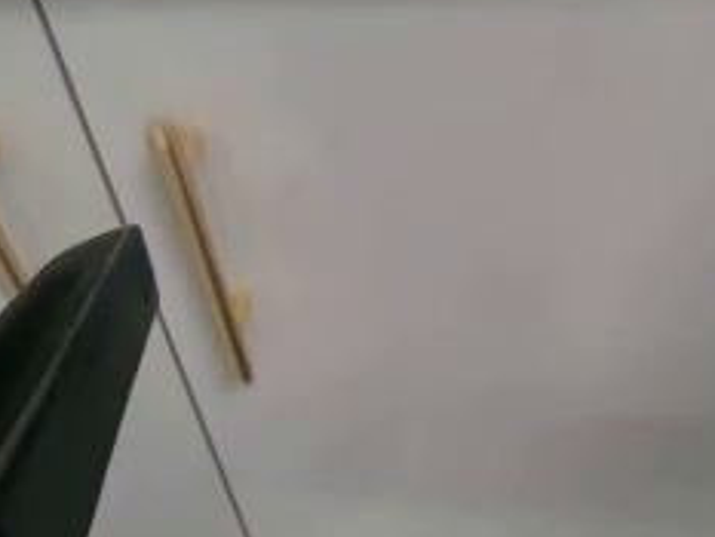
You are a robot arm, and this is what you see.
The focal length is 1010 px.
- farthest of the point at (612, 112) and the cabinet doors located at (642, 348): the cabinet doors located at (642, 348)
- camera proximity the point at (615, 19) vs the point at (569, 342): the point at (615, 19)
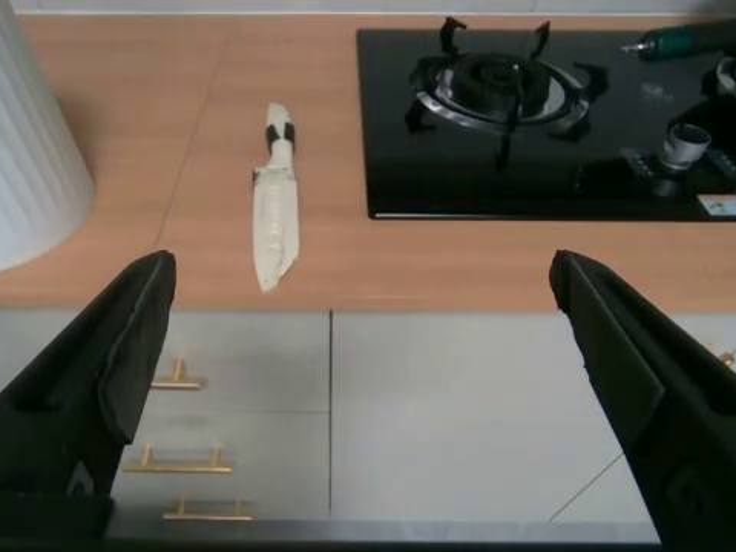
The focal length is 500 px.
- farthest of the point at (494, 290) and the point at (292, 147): the point at (292, 147)
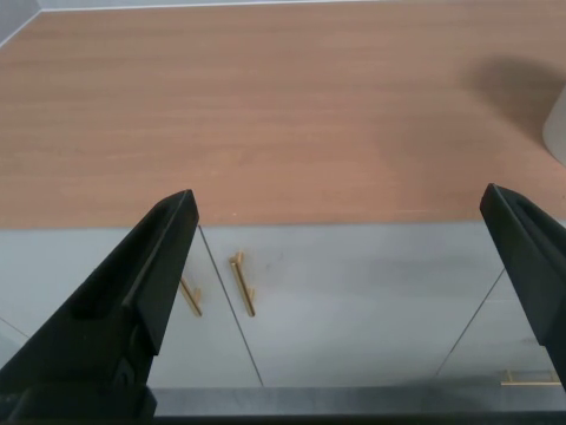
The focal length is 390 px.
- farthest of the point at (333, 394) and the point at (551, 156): the point at (333, 394)
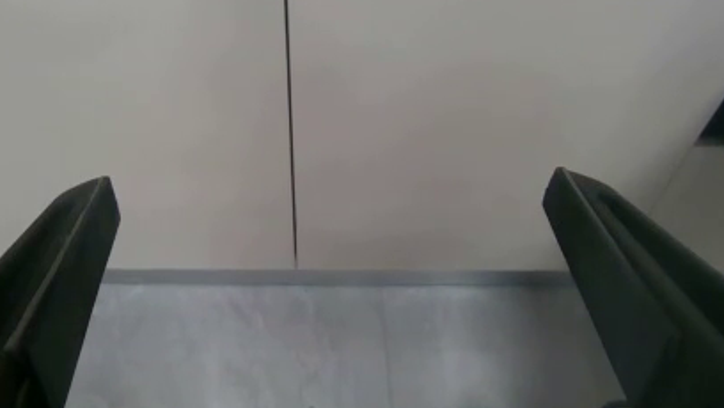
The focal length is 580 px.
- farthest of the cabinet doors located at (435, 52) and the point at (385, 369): the point at (385, 369)
